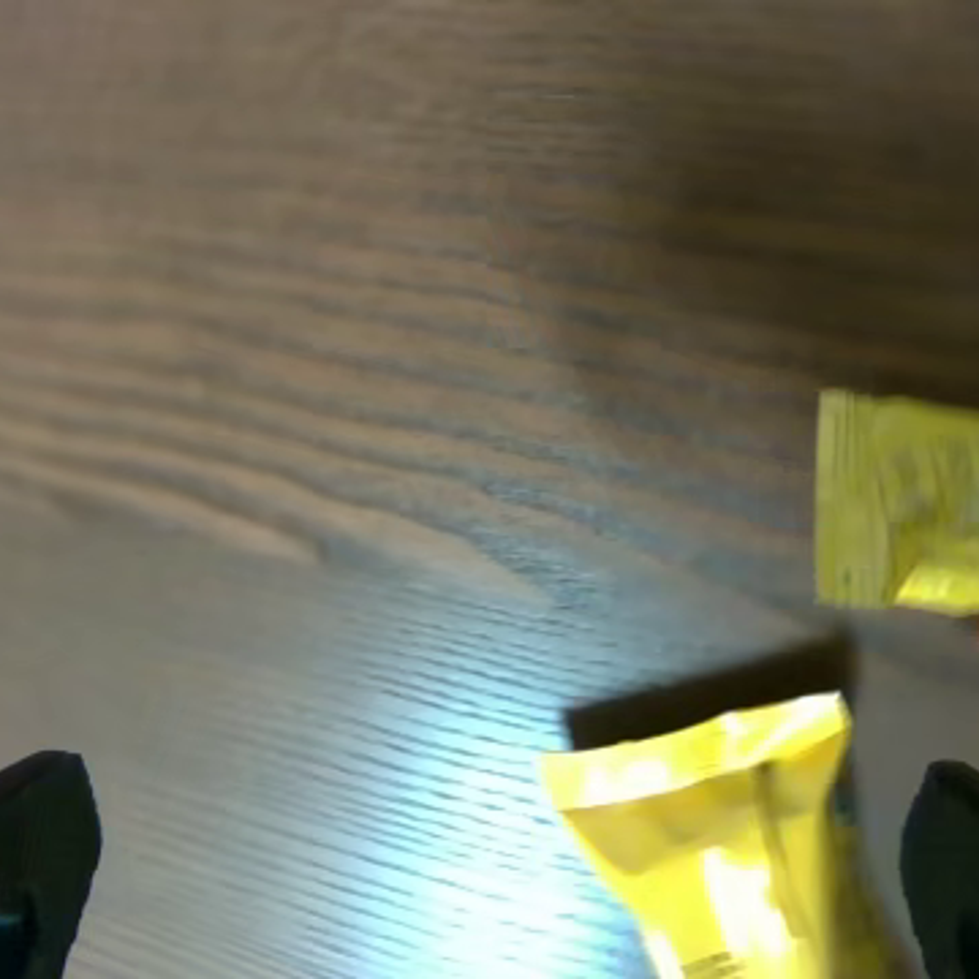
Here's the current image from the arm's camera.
Prompt: how far forward along the approach axis is the yellow packet seen at x=713, y=833 relative to the finger tips
Say it as you would aloud.
Response: two inches

